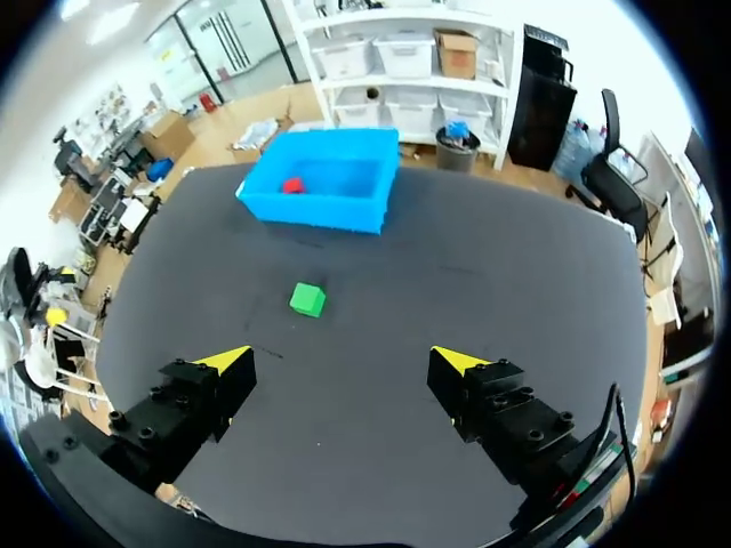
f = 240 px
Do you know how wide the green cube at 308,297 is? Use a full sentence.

The estimated width of the green cube at 308,297 is 38 mm.

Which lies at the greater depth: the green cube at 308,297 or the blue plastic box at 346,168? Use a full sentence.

Of the green cube at 308,297 and the blue plastic box at 346,168, the camera is farther from the blue plastic box.

